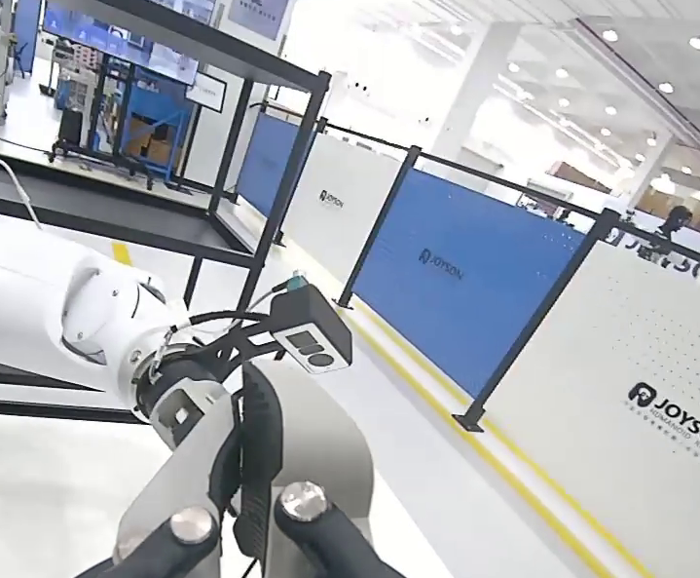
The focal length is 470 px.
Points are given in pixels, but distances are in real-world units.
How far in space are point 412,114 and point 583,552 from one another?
15.474 feet

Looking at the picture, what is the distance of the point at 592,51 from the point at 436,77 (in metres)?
1.464

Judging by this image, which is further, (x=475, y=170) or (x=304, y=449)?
(x=475, y=170)

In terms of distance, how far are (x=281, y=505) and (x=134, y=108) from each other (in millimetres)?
2978

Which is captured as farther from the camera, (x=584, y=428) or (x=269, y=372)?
(x=584, y=428)

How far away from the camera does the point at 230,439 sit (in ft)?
0.325

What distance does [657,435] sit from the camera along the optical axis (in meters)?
1.521

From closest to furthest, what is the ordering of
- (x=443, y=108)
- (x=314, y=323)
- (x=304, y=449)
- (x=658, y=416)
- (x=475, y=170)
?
(x=304, y=449), (x=314, y=323), (x=658, y=416), (x=475, y=170), (x=443, y=108)

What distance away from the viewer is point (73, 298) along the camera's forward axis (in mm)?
359

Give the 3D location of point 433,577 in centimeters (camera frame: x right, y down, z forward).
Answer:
(10.0, 33.6, 54.1)

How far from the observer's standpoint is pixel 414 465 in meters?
1.735

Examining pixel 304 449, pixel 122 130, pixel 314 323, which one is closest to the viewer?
pixel 304 449

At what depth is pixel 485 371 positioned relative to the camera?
6.296ft

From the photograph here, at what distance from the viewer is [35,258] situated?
1.125 ft

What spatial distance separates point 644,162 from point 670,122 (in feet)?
1.729

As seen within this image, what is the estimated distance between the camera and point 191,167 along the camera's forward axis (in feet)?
9.648

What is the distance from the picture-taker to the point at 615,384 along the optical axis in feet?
5.271

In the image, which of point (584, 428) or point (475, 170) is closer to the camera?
point (584, 428)

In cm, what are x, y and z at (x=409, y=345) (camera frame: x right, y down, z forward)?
(26.1, 26.3, 223.9)

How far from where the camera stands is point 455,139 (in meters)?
5.301

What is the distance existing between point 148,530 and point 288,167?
820 millimetres

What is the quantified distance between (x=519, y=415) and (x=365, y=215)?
3.630 feet

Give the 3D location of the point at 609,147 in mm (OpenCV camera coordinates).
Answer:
(2874, -1552, 6088)
